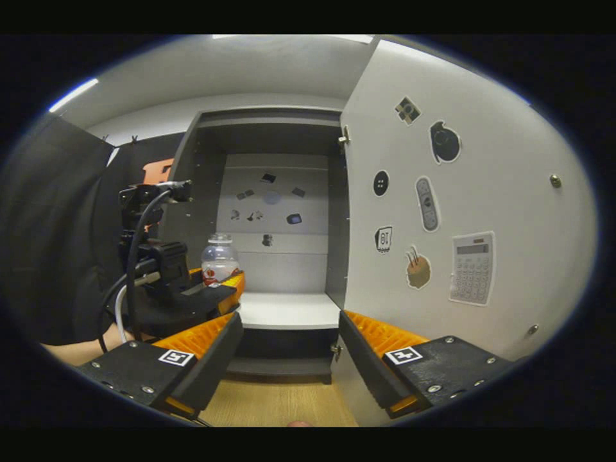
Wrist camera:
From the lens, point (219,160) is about 60.9 cm away.
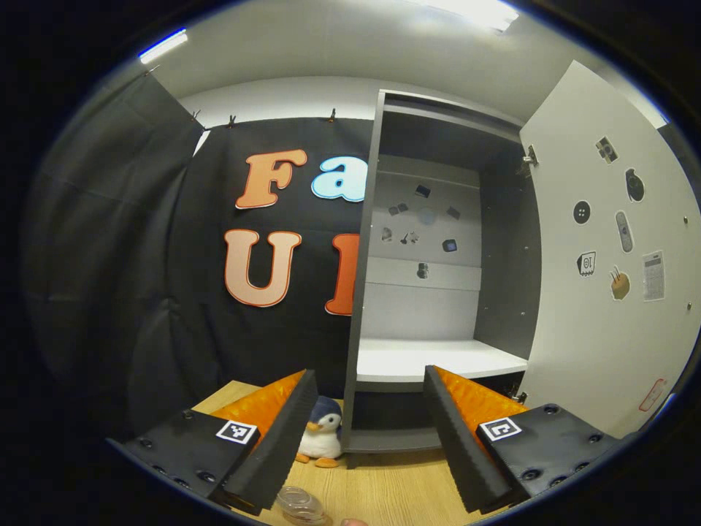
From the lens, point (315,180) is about 84.4 cm away.
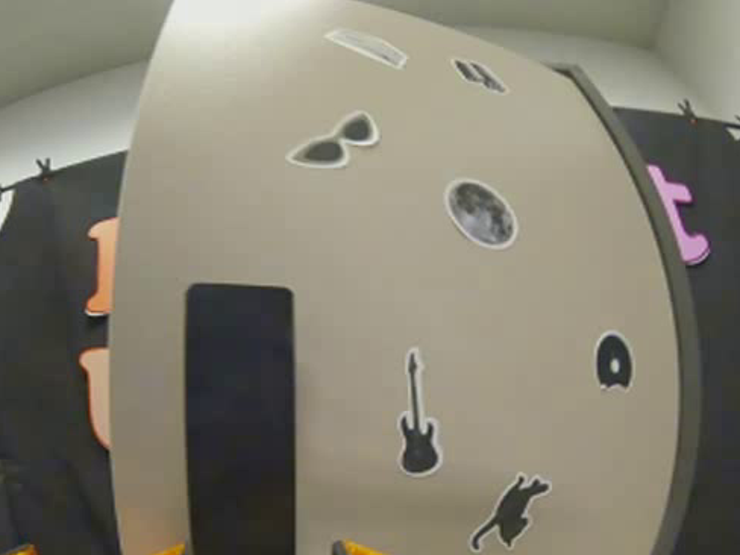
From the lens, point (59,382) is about 66.7 cm away.
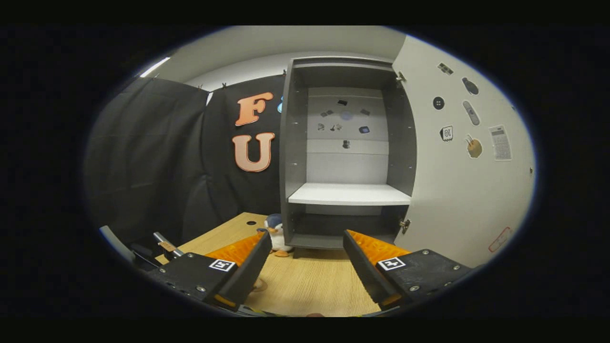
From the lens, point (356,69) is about 44.4 cm away.
